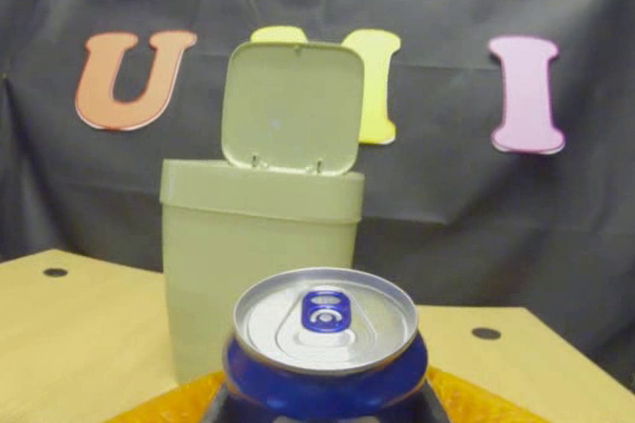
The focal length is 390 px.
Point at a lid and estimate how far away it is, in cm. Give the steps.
Pixel: (295, 81)
Endpoints: (223, 100), (360, 111)
Apparent size = √((360 − 223)² + (111 − 100)²) = 137 px
Physical size ≈ 19.6 cm
Distance from the camera = focal length × physical size / apparent size = 390 × 19.6 / 137 = 55.8 cm
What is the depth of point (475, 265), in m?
0.80
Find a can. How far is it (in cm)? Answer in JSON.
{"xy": [322, 355], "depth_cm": 9.5}
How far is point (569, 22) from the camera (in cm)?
69.5
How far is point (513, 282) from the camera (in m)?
0.79
